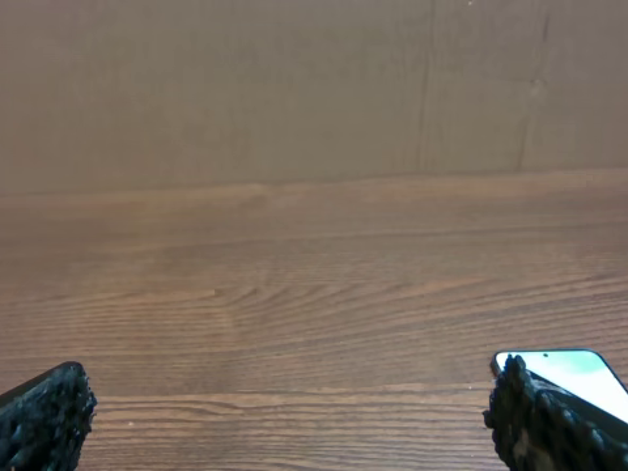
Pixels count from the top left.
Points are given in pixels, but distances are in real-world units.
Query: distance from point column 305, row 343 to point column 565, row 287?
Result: Measured point to point, point column 305, row 343 and point column 565, row 287 are 24.3 centimeters apart.
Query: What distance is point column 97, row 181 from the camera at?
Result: Point column 97, row 181 has a depth from the camera of 63.1 centimeters.
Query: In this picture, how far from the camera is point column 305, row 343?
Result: The estimated depth of point column 305, row 343 from the camera is 33.9 centimeters.
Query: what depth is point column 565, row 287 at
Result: From where the picture was taken, point column 565, row 287 is about 38.9 centimeters away.
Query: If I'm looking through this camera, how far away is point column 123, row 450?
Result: Looking through the camera, point column 123, row 450 is about 26.3 centimeters away.
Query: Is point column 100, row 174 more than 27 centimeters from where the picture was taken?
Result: Yes.
